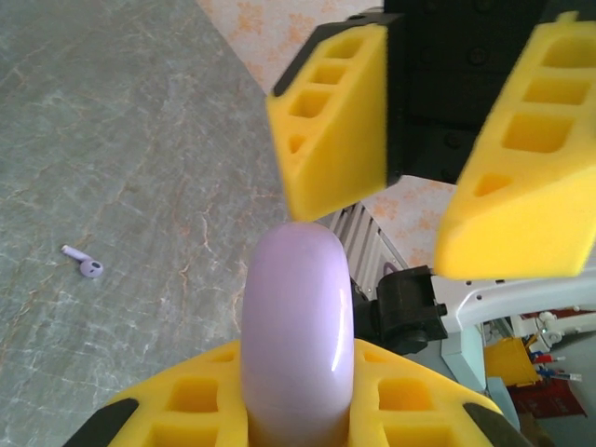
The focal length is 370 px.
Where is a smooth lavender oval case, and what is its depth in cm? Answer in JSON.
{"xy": [296, 342], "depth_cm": 5.7}
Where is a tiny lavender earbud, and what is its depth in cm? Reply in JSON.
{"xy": [91, 269], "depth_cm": 27.5}
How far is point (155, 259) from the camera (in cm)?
33.3
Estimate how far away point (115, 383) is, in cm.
26.5
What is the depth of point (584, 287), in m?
0.343
